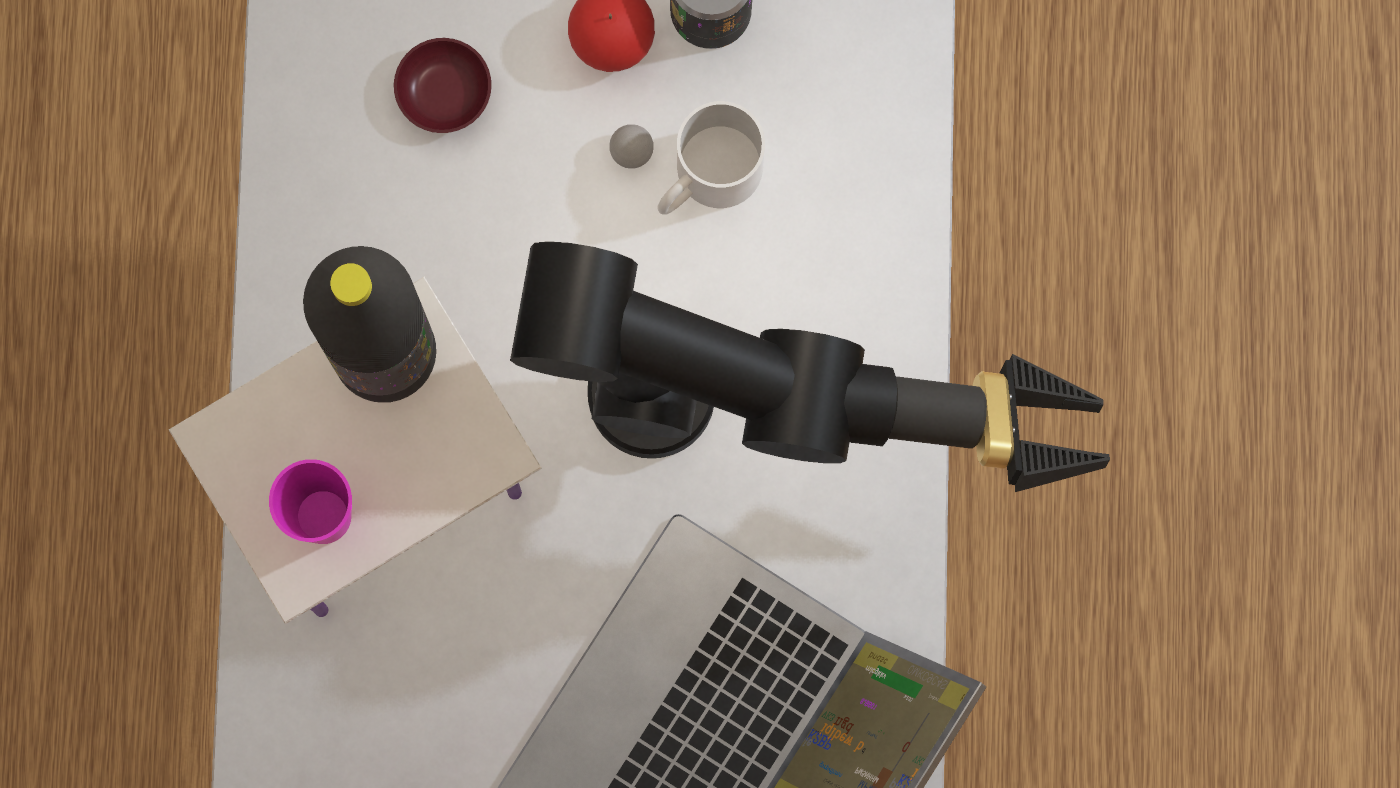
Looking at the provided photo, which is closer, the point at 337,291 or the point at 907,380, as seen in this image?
the point at 337,291

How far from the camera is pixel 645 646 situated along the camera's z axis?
319.7 cm

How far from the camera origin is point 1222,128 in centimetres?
422.7

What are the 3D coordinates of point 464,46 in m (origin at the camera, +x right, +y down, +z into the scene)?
(-0.212, -0.313, 3.269)

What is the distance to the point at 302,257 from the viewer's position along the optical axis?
326.2 centimetres

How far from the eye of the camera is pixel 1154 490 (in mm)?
4161

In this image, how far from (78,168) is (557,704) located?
4.271 ft

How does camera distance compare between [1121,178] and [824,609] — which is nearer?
[824,609]

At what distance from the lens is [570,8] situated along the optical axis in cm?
329.9

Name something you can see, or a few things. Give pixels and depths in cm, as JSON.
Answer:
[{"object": "cup", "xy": [311, 502], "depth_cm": 303.2}, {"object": "ball", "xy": [631, 146], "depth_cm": 323.9}]

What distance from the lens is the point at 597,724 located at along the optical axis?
10.455 ft

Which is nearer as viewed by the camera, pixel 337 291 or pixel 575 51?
pixel 337 291

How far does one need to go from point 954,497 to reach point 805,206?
95.4cm

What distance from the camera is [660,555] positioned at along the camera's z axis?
3.210 m

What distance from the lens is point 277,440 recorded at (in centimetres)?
304.4

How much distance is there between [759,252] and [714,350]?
379mm

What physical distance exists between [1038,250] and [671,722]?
1.190 m

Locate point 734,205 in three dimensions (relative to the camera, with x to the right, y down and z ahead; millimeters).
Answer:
(31, -170, 3269)
